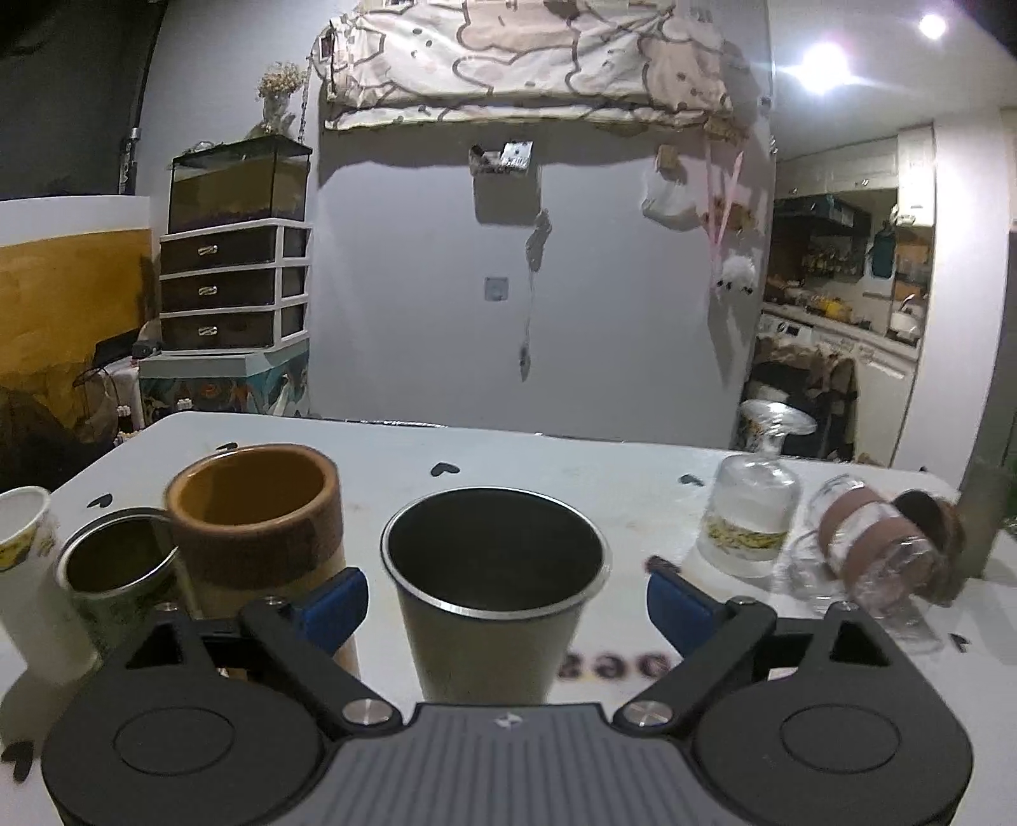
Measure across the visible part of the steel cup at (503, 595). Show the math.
Real size ≈ 6.3 cm
Edge pixels: (398, 594), (594, 597)
Size in the image = √((594 − 398)² + (597 − 594)²) = 196 px
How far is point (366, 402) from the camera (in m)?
1.151
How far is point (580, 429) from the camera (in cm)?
116.5
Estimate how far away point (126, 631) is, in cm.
14.7
